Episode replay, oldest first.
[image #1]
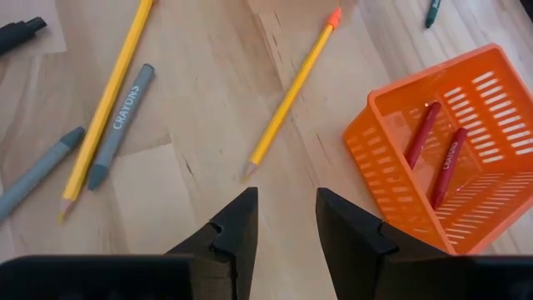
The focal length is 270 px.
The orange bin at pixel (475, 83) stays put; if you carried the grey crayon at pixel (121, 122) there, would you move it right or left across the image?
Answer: right
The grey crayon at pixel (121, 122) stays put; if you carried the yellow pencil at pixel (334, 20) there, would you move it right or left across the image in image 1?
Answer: left
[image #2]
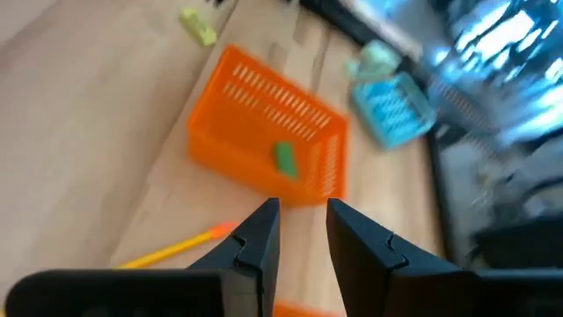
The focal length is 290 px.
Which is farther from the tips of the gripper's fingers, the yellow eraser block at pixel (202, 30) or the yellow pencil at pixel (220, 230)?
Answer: yellow eraser block
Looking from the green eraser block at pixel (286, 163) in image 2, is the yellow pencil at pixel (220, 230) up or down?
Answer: down
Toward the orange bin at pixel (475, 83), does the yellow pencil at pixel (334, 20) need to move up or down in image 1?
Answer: down
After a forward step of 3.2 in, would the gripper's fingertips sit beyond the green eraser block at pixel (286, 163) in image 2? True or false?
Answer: False.
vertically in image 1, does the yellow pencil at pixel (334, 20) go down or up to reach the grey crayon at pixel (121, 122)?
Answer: down
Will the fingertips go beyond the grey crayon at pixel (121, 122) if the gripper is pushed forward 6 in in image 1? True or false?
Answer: True.
